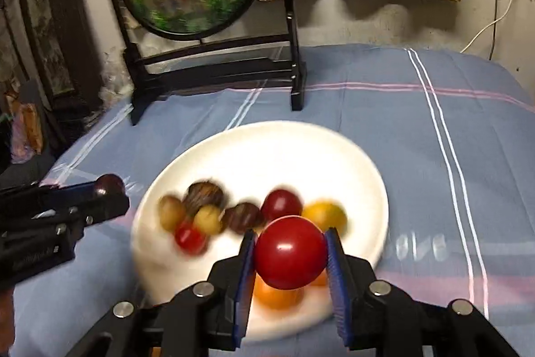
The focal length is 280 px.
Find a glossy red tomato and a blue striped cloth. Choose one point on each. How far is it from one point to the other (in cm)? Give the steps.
Glossy red tomato: pixel (291, 251), depth ~ 10.1 cm
Blue striped cloth: pixel (498, 166), depth ~ 26.5 cm
Offset across the image ~ 25.0 cm
Depth offset = 26.5 - 10.1 = 16.4 cm
Distance = sqrt(offset across the image**2 + depth offset**2) = sqrt(25.0**2 + 16.4**2) = 29.9 cm
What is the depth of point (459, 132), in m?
0.317
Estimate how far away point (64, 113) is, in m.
1.331
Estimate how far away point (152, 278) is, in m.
0.211
